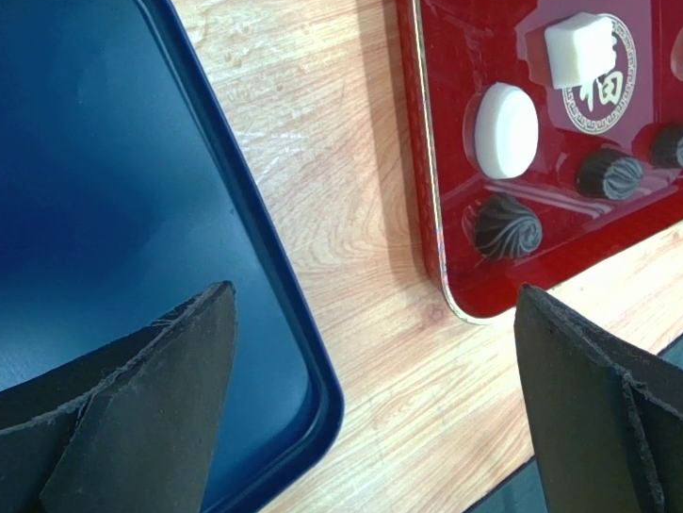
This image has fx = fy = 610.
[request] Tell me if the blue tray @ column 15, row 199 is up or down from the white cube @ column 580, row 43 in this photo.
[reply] down
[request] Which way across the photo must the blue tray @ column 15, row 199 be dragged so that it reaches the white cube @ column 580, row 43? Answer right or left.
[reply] right
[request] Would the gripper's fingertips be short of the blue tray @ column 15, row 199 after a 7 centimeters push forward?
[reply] no
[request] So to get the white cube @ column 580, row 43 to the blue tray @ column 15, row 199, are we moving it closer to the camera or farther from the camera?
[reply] closer
